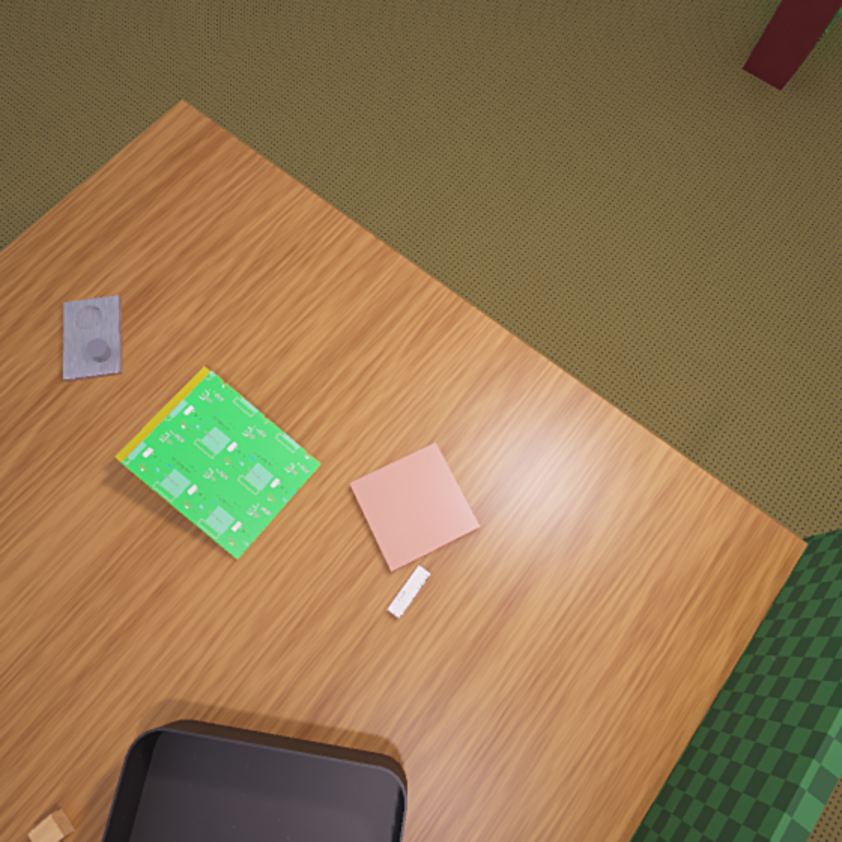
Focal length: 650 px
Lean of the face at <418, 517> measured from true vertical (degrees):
90 degrees
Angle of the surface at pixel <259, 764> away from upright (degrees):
90 degrees
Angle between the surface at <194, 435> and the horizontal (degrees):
15 degrees
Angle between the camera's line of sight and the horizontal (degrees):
71 degrees
